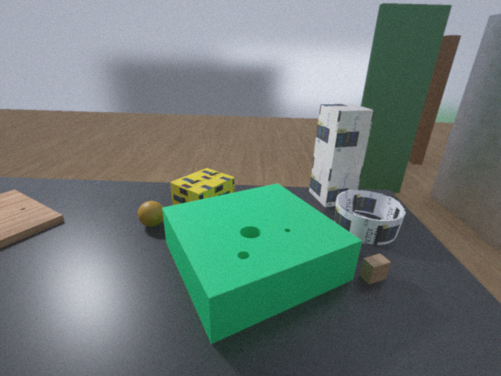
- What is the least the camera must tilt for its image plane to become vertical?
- 25°.
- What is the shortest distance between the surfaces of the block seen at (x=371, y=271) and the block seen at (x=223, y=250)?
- 1.4 cm.
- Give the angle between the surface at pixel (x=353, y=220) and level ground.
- 87°.
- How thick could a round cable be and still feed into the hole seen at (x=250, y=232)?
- 2.7 cm.
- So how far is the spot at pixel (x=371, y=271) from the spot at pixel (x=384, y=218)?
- 18.1 cm.
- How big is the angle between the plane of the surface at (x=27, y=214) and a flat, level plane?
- 1°.
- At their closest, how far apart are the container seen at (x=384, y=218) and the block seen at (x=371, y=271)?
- 5.9 cm.
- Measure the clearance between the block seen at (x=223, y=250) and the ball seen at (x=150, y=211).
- 4.1 cm.
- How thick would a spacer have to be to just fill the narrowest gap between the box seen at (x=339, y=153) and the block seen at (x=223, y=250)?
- 10.1 cm.
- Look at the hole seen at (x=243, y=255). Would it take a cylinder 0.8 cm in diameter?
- Yes.
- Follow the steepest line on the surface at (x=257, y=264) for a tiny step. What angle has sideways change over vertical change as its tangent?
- 90°.
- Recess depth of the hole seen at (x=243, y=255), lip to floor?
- 0.7 cm.
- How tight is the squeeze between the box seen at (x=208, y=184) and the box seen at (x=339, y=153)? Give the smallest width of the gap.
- 16.6 cm.
